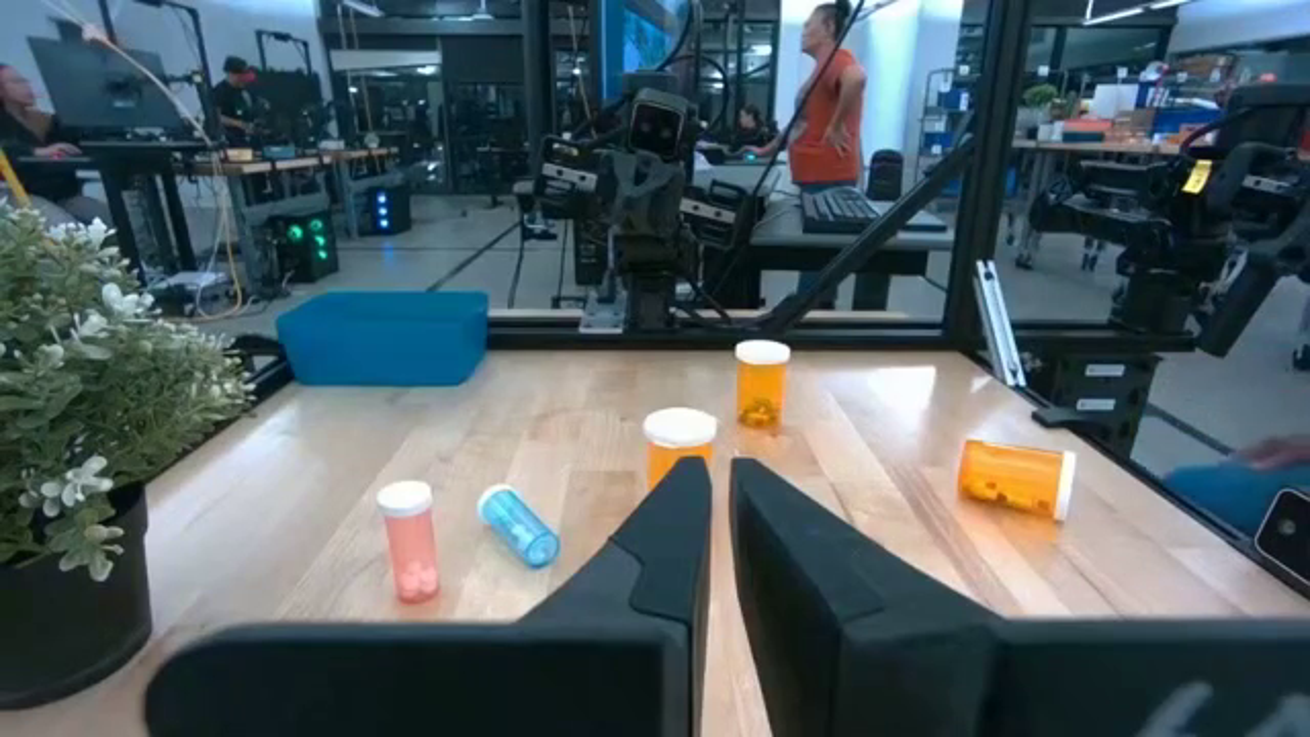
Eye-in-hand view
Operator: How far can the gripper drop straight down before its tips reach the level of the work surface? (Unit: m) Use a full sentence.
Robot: The fingertips are 0.180 m off the work surface.
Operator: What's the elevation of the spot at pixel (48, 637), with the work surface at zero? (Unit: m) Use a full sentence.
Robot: Measured up from the work surface, the spot at pixel (48, 637) is at 0.035 m.
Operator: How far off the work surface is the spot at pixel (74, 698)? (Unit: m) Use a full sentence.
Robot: The spot at pixel (74, 698) is 0.000 m above the work surface.
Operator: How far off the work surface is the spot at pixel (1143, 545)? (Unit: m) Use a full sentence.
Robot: The spot at pixel (1143, 545) is 0.000 m above the work surface.
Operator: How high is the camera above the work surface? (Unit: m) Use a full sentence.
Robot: The lens's height over the work surface is 0.236 m.
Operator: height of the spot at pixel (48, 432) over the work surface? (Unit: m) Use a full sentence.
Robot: The spot at pixel (48, 432) is 0.134 m above the work surface.
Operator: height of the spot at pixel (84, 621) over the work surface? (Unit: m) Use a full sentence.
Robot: Measured up from the work surface, the spot at pixel (84, 621) is at 0.034 m.
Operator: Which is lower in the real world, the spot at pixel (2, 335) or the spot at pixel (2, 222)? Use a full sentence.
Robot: Of the spot at pixel (2, 335) and the spot at pixel (2, 222), the spot at pixel (2, 335) is lower.
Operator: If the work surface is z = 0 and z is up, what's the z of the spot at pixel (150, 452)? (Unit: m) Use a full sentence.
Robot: The spot at pixel (150, 452) is 0.111 m above the work surface.
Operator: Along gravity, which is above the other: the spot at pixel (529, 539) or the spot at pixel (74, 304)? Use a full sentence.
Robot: Of the spot at pixel (529, 539) and the spot at pixel (74, 304), the spot at pixel (74, 304) is higher.
